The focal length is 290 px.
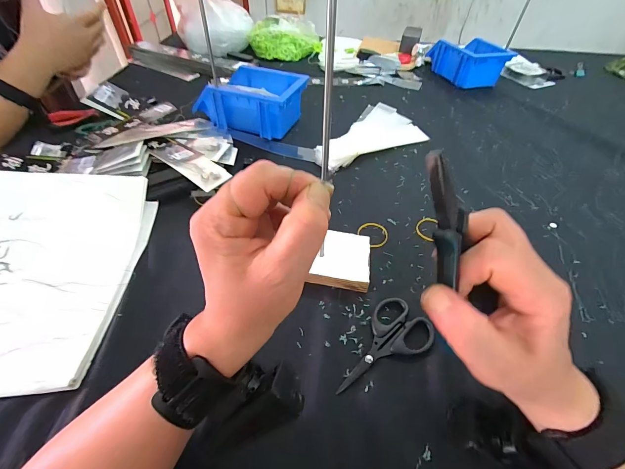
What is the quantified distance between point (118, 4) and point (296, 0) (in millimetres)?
1060

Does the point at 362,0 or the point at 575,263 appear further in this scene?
the point at 362,0

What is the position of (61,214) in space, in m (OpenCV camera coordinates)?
(-0.329, -0.026, 0.384)

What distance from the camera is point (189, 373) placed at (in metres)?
0.16

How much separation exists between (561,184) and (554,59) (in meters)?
0.66

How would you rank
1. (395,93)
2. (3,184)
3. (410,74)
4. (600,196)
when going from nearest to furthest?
(3,184), (600,196), (395,93), (410,74)

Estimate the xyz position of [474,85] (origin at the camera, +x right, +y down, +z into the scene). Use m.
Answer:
(0.401, -0.368, 0.726)

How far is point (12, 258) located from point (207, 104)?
14.20 inches

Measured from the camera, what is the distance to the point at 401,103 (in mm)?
673

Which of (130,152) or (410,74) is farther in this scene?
(410,74)

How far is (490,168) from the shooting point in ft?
1.69

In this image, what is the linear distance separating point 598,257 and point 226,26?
92.8cm

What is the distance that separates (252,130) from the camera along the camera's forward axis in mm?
532

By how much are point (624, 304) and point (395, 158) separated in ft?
1.14

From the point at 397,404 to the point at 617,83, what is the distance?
110.7 centimetres

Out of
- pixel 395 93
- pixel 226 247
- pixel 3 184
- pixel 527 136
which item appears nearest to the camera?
pixel 226 247

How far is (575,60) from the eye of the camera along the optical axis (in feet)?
2.80

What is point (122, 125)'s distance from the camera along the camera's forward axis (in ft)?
1.43

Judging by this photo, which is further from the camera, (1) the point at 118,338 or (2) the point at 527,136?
(2) the point at 527,136

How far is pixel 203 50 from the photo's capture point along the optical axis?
2.678 ft

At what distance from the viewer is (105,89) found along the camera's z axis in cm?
54.2

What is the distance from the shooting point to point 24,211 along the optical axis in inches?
14.15

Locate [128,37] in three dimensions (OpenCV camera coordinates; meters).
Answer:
(-1.116, -1.194, 1.777)
